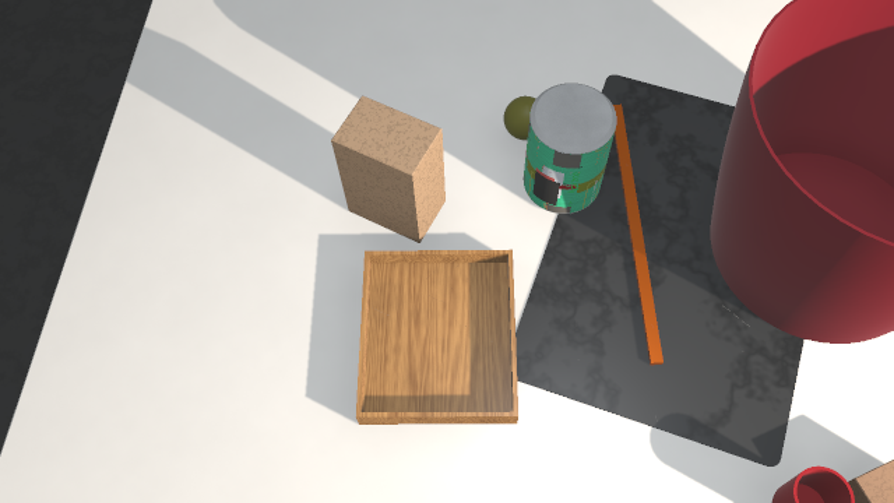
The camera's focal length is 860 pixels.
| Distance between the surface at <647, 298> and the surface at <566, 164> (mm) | 143 |
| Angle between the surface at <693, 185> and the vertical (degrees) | 90 |
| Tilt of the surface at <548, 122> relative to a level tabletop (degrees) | 0 |
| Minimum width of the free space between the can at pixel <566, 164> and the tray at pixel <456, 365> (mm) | 61 |
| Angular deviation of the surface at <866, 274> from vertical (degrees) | 5 |
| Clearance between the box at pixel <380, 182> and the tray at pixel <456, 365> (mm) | 18 |
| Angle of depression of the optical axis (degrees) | 63 |
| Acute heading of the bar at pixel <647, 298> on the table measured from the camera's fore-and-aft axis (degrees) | 0 |
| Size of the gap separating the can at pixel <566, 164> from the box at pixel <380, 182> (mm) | 77 |
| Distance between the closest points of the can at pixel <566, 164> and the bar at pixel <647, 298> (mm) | 21 |
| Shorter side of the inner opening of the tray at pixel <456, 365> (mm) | 126 |
